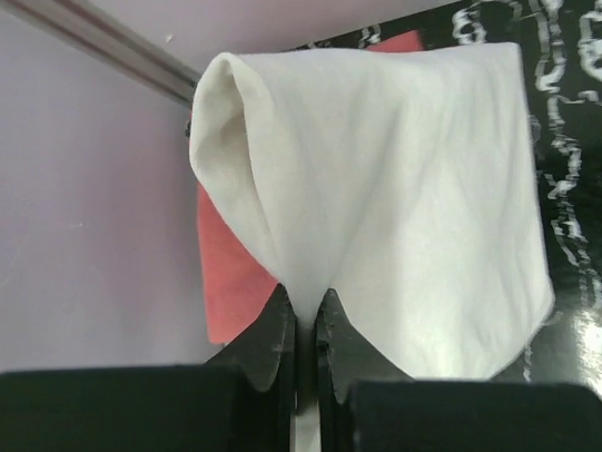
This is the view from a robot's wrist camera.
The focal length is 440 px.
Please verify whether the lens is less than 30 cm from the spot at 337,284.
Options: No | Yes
Yes
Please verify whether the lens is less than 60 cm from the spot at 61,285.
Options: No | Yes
Yes
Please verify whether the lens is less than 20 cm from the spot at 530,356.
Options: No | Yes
No
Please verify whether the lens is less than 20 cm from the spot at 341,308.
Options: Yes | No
Yes
